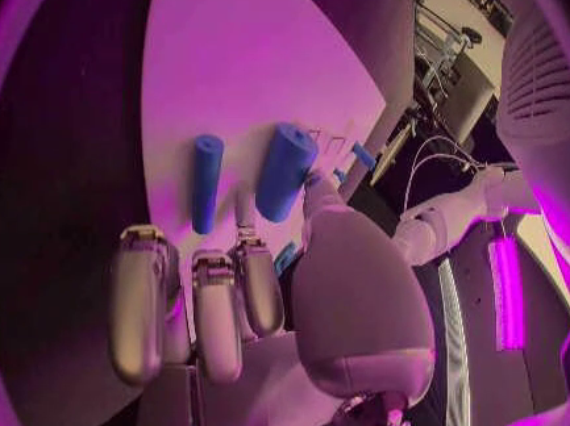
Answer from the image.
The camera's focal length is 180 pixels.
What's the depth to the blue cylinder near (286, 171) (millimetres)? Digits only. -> 122
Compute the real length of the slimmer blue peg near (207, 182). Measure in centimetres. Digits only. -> 4.7
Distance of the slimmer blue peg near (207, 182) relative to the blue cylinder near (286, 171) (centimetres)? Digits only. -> 5.8
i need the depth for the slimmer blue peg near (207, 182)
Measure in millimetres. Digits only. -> 82
